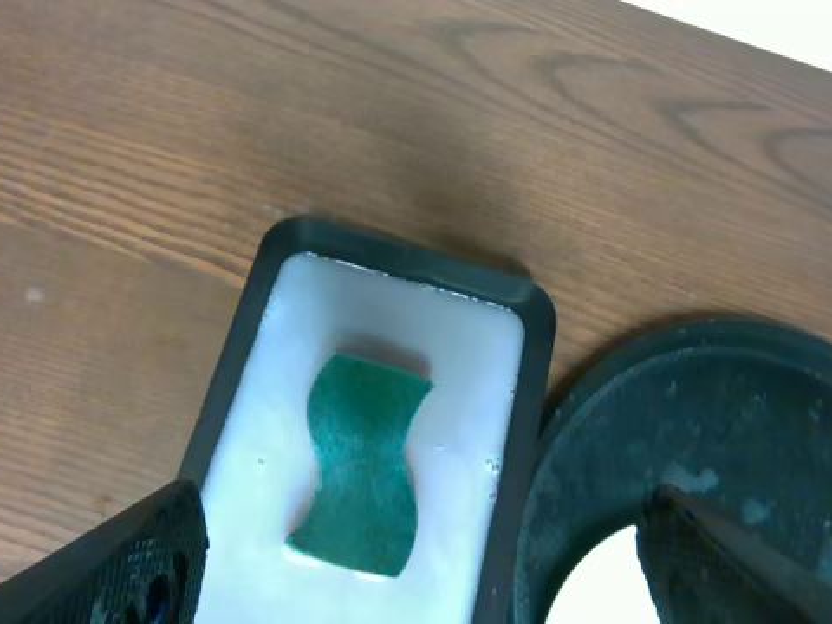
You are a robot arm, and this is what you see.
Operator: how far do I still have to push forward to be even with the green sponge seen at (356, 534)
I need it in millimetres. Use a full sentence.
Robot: Looking down the gripper's axis, the fingertips are behind the green sponge seen at (356, 534) by 150 mm.
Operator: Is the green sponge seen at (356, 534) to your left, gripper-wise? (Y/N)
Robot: Y.
